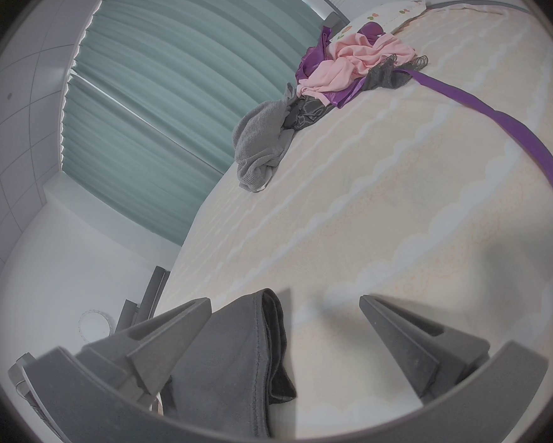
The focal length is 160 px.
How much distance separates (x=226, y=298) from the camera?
22.7 centimetres

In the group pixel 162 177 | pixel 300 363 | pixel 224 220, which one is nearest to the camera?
pixel 300 363

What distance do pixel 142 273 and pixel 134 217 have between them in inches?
33.97

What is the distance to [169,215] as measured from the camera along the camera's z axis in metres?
2.05

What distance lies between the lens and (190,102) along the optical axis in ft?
3.76

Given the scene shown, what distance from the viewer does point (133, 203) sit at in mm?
1870

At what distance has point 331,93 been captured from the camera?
0.27 meters

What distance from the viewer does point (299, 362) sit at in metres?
0.10

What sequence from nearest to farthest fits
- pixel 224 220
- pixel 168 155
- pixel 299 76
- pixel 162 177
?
pixel 299 76 → pixel 224 220 → pixel 168 155 → pixel 162 177

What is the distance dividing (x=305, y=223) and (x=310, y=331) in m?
0.10

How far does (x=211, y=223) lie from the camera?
1.945 feet

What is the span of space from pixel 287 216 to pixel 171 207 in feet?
7.39

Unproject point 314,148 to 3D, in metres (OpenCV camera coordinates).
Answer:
(0.062, -0.119, 0.248)

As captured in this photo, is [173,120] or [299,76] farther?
[173,120]

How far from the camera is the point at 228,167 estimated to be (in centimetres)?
162.6

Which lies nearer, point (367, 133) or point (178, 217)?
point (367, 133)

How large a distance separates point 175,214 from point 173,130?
1.14 m

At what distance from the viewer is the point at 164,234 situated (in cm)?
230.8

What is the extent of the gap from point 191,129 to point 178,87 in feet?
1.33

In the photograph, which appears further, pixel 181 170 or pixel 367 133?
pixel 181 170

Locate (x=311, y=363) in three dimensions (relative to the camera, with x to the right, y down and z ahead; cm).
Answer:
(2.4, 9.8, 9.0)

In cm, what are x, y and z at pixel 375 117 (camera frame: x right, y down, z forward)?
(12.3, -13.0, 16.3)

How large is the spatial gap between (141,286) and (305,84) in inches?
114.25
